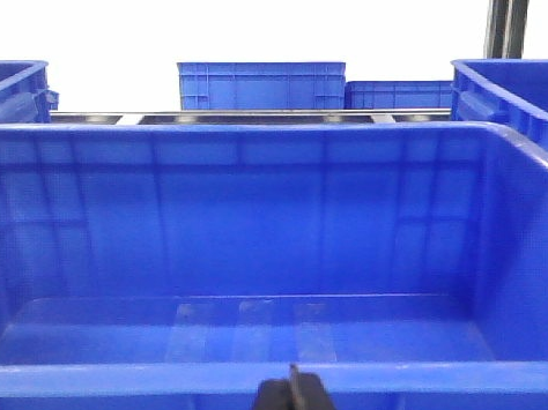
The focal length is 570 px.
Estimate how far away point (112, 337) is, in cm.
47.8
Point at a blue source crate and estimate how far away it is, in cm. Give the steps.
Location: (289, 86)
Edges: (180, 86), (343, 86)
Size in pixels = 343 - 180 = 163 px
Actual size ≈ 42.3 cm
Distance from the camera = focal length * actual size / size in pixels = 570 * 42.3 / 163 = 147.9 cm
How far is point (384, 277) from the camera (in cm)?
52.1
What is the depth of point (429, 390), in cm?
18.1
